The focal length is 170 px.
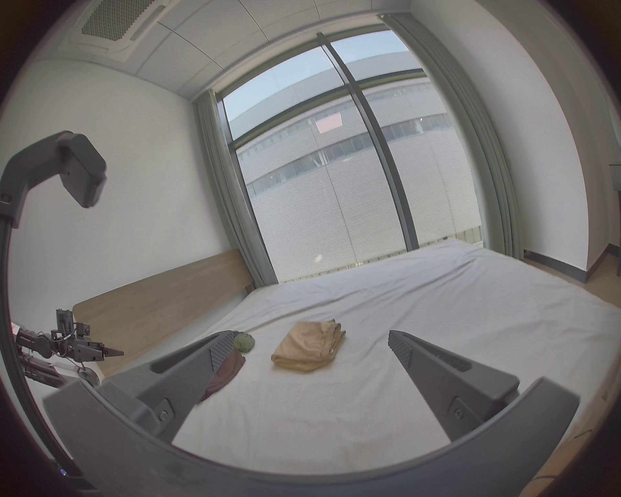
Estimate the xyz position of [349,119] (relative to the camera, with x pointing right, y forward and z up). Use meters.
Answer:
(0.374, 1.346, 1.238)

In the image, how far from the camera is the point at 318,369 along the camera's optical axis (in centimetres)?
47.7

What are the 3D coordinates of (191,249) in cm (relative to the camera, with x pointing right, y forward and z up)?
(-101.5, 124.8, -0.9)

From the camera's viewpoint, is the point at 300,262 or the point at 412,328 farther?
the point at 300,262

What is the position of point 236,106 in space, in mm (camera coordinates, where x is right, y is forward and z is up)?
(-917, 1594, 1761)

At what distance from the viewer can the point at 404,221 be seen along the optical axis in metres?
1.313

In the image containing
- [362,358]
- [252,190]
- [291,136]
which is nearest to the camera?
[362,358]

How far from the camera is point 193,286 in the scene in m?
1.096

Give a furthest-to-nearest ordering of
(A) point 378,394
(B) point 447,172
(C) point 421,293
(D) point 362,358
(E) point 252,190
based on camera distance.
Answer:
(E) point 252,190 → (B) point 447,172 → (C) point 421,293 → (D) point 362,358 → (A) point 378,394

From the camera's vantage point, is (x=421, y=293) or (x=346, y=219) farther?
(x=346, y=219)

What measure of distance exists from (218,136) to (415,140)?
77.52 inches

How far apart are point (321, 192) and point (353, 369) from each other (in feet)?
4.699

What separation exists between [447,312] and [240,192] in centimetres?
183.0

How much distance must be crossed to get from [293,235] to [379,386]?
4.839 feet

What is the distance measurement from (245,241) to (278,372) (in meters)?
1.370

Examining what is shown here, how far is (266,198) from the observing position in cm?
169.9

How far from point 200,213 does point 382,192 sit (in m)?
1.735

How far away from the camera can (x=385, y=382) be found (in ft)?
1.135

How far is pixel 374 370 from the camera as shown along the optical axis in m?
0.398

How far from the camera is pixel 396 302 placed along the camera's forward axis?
2.271 feet

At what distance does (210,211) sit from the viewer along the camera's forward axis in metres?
1.568

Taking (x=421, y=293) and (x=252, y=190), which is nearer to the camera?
(x=421, y=293)

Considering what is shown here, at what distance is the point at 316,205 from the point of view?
157.8cm
